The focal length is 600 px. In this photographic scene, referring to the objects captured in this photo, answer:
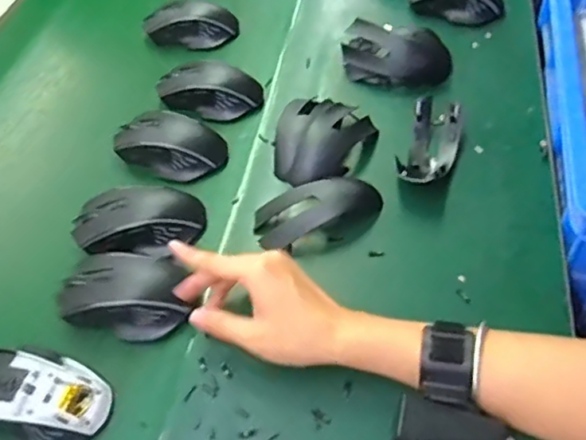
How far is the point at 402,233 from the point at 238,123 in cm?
23.3

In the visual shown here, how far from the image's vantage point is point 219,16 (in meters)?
0.750

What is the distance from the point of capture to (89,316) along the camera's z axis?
501mm

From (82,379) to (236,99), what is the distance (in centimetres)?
33.1

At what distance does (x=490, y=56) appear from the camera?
0.699 m

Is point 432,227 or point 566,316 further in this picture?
point 432,227

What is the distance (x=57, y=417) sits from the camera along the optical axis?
1.454 feet

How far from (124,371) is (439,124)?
37.7 cm

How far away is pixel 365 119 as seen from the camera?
2.057 feet

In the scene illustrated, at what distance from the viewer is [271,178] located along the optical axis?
589mm

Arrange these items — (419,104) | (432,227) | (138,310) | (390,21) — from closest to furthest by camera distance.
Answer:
(138,310) → (432,227) → (419,104) → (390,21)

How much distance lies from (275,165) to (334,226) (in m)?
0.096

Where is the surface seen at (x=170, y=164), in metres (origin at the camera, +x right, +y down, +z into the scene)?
(-0.122, -0.055, 0.603)

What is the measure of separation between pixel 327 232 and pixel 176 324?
0.502ft

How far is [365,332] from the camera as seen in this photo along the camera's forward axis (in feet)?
1.430

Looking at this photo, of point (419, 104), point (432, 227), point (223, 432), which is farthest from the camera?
point (419, 104)

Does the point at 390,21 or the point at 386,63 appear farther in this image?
the point at 390,21

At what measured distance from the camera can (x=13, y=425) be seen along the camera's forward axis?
1.433 feet

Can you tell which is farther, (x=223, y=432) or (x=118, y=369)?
(x=118, y=369)

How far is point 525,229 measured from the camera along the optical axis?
0.540 metres

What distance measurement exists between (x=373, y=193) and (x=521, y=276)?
0.494 feet

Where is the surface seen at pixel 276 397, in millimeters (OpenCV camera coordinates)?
(-12, 132, 456)

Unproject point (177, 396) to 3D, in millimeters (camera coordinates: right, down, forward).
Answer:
(-88, 135, 471)
